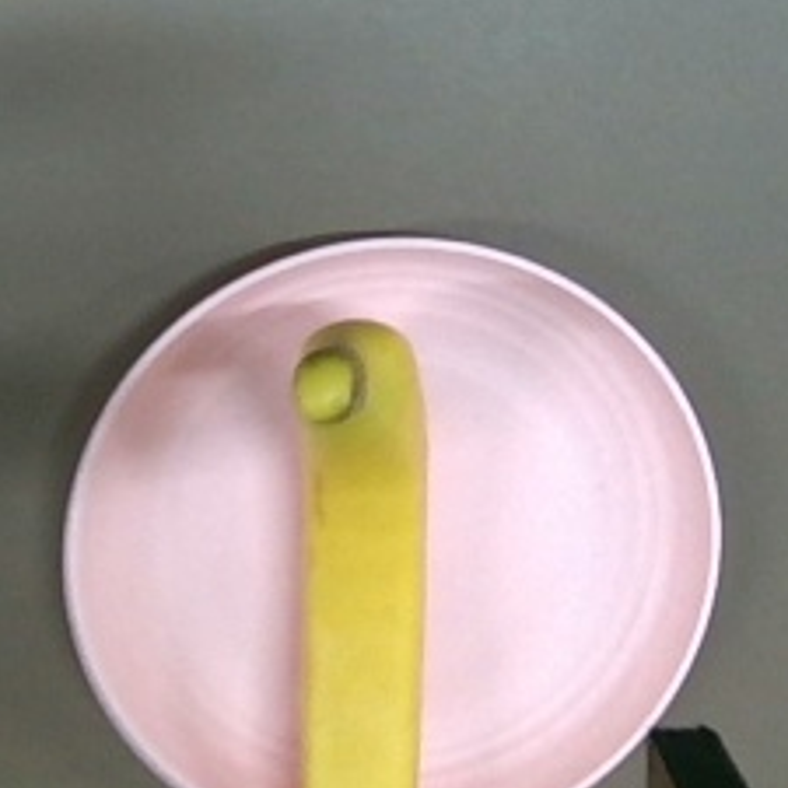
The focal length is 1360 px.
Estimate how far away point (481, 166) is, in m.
0.402
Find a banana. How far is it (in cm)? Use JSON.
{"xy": [362, 607], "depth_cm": 36.5}
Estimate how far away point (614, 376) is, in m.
0.404
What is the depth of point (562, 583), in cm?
42.0
